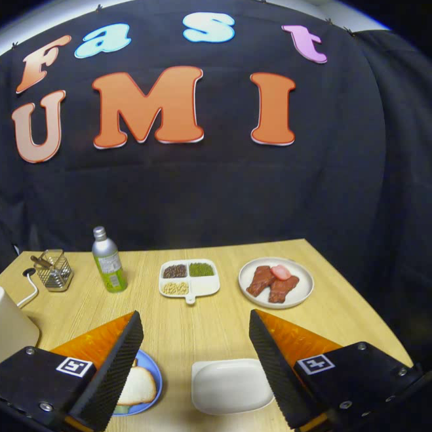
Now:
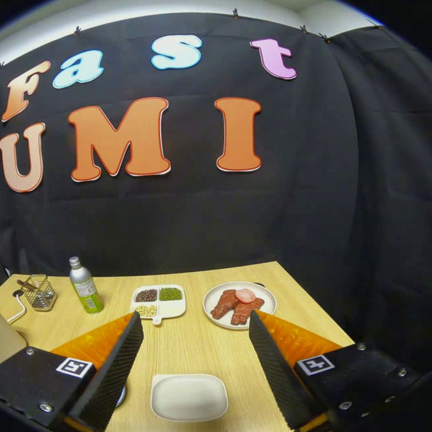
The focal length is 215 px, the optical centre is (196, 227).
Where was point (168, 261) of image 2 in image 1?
[194, 236]
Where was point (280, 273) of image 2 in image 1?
[310, 251]
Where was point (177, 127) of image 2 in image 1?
[211, 97]
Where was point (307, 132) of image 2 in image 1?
[338, 112]
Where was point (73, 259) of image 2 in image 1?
[97, 230]
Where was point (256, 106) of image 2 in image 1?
[291, 83]
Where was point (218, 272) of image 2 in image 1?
[248, 247]
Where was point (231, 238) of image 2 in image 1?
[261, 213]
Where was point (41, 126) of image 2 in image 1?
[61, 93]
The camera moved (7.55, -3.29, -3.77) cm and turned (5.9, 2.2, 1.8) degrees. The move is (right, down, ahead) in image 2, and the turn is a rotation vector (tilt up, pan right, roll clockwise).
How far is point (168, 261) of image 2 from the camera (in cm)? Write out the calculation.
Same point in image 1: (194, 236)
Lens distortion: too large to triangulate
Estimated depth ≈ 82.2 cm
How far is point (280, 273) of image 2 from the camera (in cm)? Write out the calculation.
Same point in image 1: (310, 251)
Lens distortion: too large to triangulate
Estimated depth ≈ 72.7 cm
